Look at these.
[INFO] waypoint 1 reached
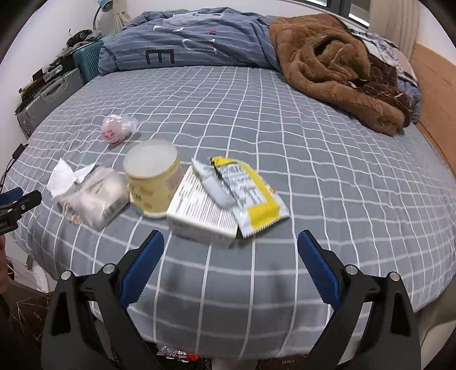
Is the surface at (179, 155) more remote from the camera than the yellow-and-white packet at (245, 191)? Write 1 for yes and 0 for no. 1
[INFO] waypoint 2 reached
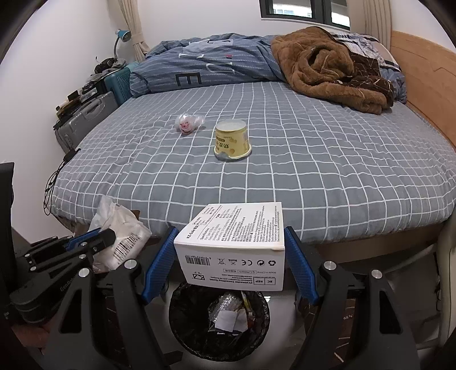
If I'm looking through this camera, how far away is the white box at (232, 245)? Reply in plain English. Depth: 0.097 m.
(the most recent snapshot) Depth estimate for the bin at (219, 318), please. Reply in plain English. It's roughly 0.477 m from the lens.
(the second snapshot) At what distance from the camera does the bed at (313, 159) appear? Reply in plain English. About 0.354 m.
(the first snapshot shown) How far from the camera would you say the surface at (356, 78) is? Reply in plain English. Its depth is about 0.471 m.
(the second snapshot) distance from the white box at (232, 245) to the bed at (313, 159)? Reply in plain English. Just about 0.326 m.
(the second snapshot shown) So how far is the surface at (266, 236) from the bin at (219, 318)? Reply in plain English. Approximately 0.575 m.
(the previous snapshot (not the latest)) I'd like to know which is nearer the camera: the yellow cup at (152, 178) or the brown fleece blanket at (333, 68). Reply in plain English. The yellow cup is the nearer one.
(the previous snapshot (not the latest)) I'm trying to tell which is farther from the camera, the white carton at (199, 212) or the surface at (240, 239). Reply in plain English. Looks like the surface at (240, 239).
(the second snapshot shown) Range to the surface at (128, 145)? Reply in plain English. Roughly 0.486 m.
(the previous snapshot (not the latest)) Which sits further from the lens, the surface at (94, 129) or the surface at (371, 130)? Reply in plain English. The surface at (371, 130), by depth.
